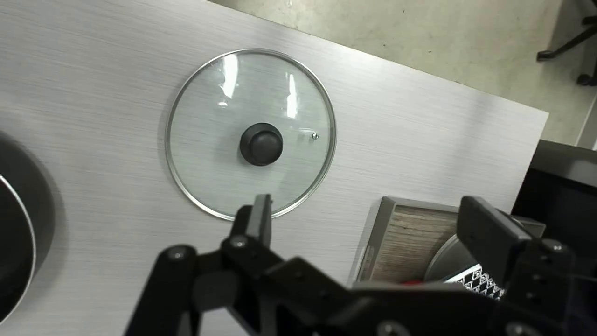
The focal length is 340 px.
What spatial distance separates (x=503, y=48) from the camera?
196.0cm

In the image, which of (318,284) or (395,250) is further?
(395,250)

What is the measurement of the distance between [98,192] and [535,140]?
76.9 cm

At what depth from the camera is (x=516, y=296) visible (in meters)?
0.085

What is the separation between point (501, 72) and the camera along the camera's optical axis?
200.3 cm

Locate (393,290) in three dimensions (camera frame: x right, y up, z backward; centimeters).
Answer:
(2.7, -3.5, -9.7)

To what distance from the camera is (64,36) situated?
38.7 centimetres

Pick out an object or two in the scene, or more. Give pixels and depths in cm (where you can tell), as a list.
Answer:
- streaked grey counter [117,93]: 41.9 cm
- clear lid [252,136]
- wood-grained grey tray [379,233]: 59.5 cm

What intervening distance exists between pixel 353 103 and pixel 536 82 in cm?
214.9

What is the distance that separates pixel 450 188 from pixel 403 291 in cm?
60.0

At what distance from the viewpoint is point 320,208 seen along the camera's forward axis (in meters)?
0.558

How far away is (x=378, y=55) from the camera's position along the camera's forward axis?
1690mm

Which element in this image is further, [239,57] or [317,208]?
[317,208]

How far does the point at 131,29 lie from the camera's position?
40.7 cm

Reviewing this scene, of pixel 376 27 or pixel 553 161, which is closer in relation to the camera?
pixel 553 161

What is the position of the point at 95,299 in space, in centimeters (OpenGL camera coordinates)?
(-28.2, -18.2, -47.8)

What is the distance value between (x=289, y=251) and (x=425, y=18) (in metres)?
1.614

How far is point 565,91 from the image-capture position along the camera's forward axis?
7.240 feet
